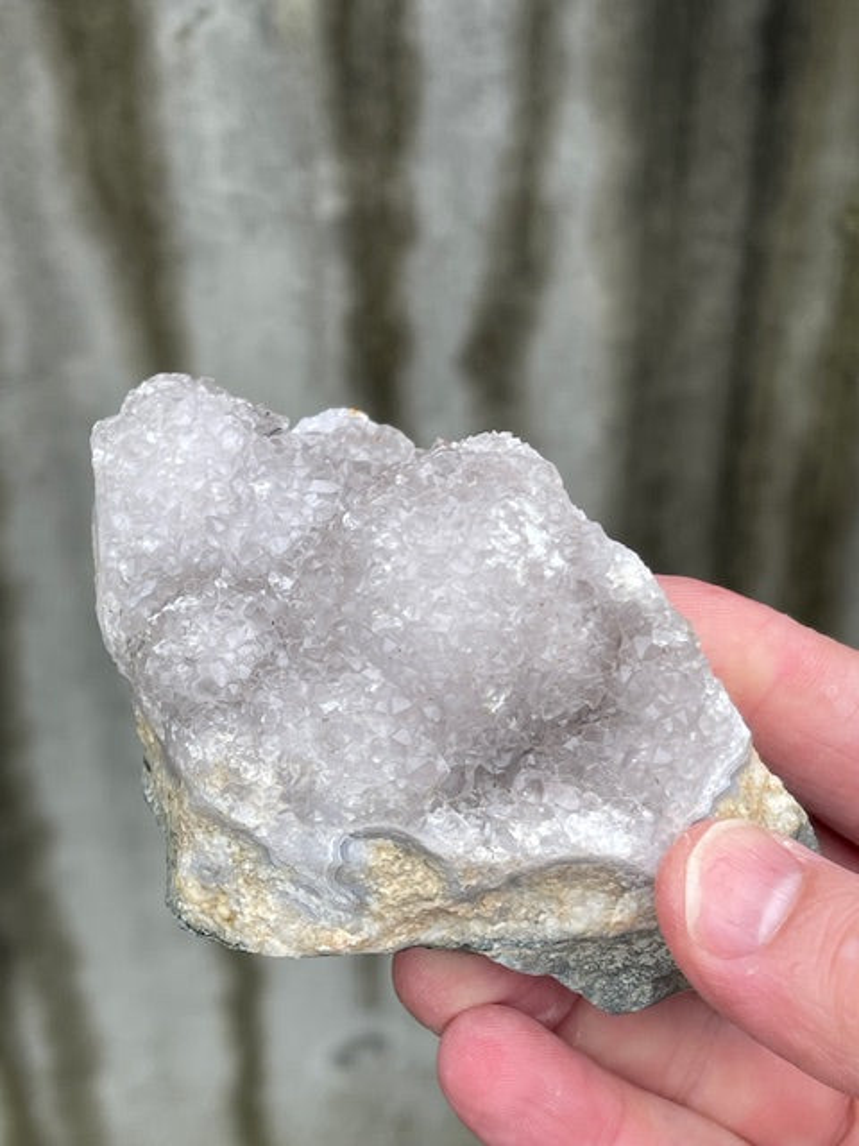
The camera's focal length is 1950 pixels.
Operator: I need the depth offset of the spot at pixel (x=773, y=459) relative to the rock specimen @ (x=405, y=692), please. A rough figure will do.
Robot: roughly 3 inches
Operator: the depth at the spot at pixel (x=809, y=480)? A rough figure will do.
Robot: roughly 12 inches
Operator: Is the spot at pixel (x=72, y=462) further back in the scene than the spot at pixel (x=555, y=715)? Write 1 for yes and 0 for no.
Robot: 1
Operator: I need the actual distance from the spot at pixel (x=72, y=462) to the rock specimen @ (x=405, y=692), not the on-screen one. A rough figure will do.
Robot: roughly 3 inches
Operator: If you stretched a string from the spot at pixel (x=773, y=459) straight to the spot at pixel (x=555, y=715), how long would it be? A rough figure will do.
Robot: roughly 4 inches
